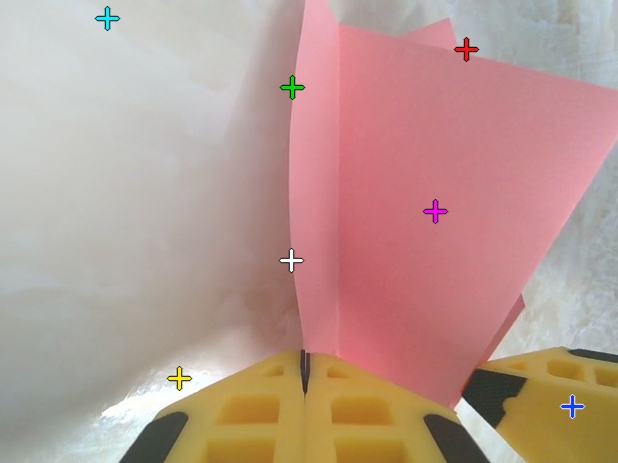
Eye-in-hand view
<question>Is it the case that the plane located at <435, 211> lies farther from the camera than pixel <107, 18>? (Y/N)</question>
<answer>Y.</answer>
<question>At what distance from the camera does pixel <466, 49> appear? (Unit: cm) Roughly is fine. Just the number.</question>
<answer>15</answer>
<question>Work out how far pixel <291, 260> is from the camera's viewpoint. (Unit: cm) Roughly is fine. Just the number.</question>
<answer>11</answer>
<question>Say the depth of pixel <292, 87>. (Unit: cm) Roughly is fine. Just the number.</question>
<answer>10</answer>
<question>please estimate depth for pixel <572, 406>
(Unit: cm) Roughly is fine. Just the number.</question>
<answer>11</answer>
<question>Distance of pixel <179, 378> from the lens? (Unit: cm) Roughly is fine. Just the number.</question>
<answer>10</answer>
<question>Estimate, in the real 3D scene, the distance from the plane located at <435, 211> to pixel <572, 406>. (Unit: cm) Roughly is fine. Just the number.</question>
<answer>7</answer>
